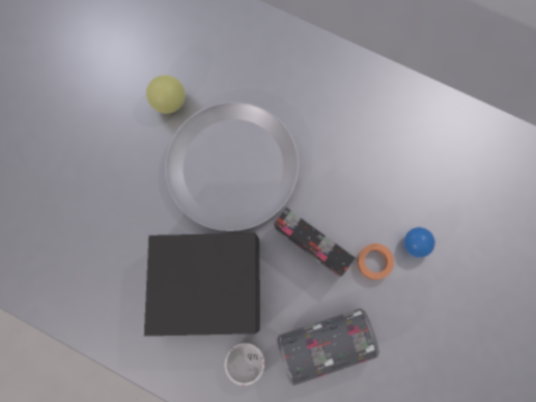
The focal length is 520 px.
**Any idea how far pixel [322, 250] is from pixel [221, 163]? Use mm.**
207 millimeters

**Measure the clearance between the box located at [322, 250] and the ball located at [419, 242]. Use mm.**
76 millimeters

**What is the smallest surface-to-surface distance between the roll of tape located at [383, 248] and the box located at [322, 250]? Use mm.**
8 millimeters

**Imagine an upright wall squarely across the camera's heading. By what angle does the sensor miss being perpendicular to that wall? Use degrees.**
11°

